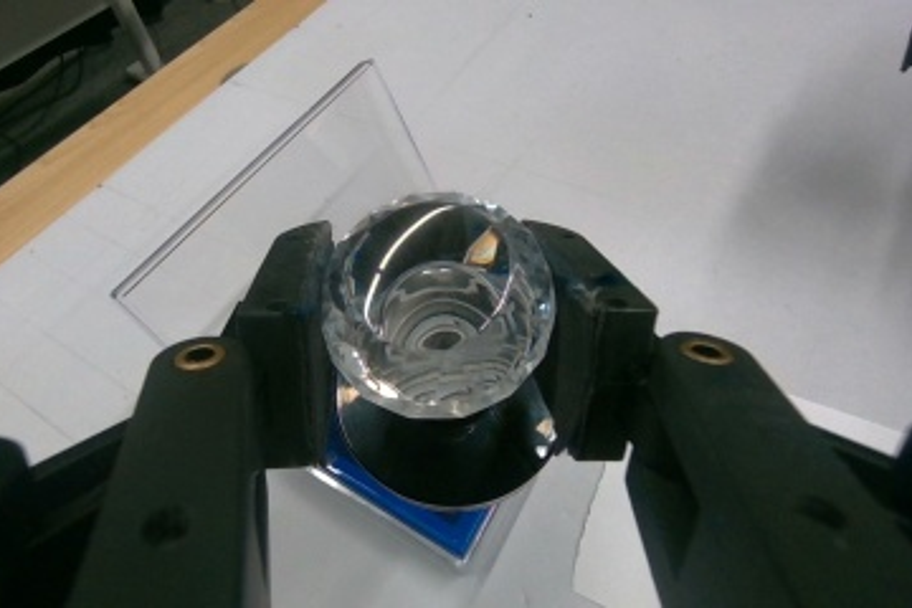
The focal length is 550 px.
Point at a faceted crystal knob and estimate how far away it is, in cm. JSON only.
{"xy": [437, 290], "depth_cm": 9.9}
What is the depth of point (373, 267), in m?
0.101
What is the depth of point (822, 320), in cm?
23.3
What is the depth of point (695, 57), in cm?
34.9
